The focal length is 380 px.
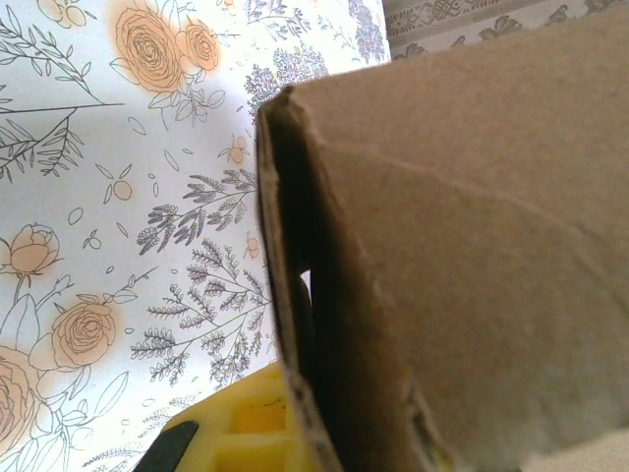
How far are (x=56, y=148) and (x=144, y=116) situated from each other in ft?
0.163

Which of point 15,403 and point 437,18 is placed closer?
point 15,403

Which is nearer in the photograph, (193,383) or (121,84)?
(121,84)

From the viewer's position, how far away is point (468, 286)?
0.047m

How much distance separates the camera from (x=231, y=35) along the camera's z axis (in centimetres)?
25.7

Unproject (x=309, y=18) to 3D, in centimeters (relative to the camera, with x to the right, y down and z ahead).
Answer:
(-0.8, -20.6, 35.9)

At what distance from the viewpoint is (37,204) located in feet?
0.482

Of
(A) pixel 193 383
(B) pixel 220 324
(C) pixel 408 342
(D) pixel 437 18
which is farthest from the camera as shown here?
(D) pixel 437 18

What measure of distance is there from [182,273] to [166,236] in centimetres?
2.2

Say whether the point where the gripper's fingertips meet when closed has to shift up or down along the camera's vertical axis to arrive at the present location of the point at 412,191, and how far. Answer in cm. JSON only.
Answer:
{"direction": "up", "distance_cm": 4.1}

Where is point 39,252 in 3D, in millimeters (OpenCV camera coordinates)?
(-107, 6, 146)

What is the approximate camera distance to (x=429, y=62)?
6.5 centimetres

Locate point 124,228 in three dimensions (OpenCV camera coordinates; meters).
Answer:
(-0.091, -0.004, 0.178)

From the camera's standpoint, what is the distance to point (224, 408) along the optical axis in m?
0.068

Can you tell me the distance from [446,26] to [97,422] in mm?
668

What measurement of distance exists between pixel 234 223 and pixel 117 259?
0.084 m

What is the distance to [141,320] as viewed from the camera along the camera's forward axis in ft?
0.599

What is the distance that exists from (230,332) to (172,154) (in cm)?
11.1

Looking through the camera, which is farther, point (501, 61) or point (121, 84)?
point (121, 84)

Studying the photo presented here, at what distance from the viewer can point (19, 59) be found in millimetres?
145

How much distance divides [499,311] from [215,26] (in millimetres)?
260

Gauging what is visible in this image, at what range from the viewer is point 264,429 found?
0.073 metres

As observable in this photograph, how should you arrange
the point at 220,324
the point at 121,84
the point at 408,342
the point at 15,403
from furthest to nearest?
the point at 220,324
the point at 121,84
the point at 15,403
the point at 408,342

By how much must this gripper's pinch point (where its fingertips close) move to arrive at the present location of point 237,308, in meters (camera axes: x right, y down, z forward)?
(-0.053, 0.011, 0.150)

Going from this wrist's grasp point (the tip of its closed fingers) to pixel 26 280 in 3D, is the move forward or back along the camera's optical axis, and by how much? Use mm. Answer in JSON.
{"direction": "forward", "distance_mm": 48}

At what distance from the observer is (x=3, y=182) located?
0.137 meters

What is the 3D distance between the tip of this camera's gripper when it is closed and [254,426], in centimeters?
2.5
